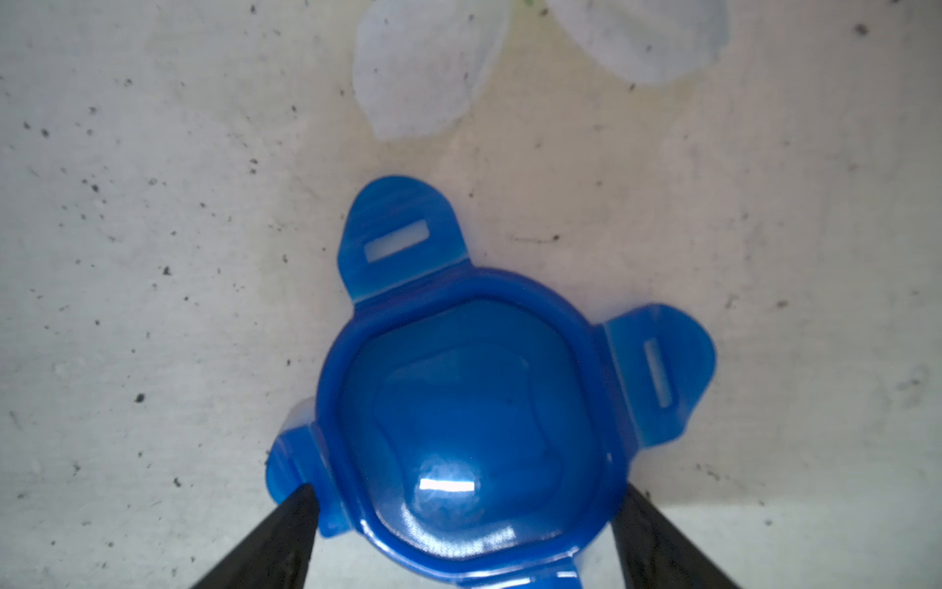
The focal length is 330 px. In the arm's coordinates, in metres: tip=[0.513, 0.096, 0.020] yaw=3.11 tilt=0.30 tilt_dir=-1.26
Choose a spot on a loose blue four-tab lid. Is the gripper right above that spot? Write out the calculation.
Loose blue four-tab lid: at (468, 423)
Where the gripper would land: (464, 496)
Gap right in the image ≈ 0.001 m
Gap up in the image ≈ 0.024 m
Image right, in the arm's axes = (cos(yaw), sin(yaw)) = (cos(3.11), sin(3.11)) = (-1.000, 0.032)
Image up, in the arm's axes = (-sin(yaw), cos(yaw)) = (-0.032, -1.000)
Move = gap right · image right + gap up · image up = 0.001 · (-1.000, 0.032) + 0.024 · (-0.032, -1.000) = (-0.002, -0.024) m
Goal = tip + move = (0.513, 0.096) + (-0.002, -0.024) = (0.511, 0.072) m
Distance to move = √((-0.002)² + (-0.024)²) = 0.024 m
Lined up (within 0.02 m)? 0.024 ≥ 0.02, so no
